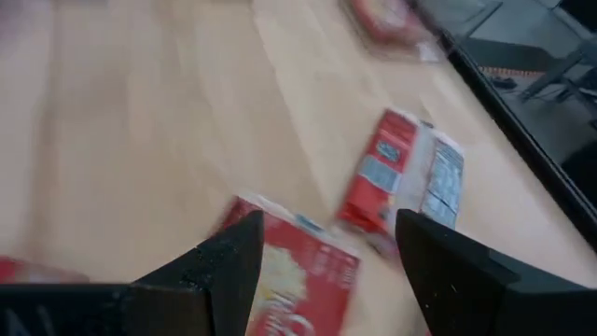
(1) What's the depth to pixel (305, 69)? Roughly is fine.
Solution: 33 centimeters
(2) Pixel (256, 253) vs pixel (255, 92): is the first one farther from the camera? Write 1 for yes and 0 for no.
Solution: 0
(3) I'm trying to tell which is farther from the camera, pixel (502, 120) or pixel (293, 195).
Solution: pixel (502, 120)
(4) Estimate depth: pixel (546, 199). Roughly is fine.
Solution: 35 centimeters
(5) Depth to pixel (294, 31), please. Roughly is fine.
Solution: 37 centimeters
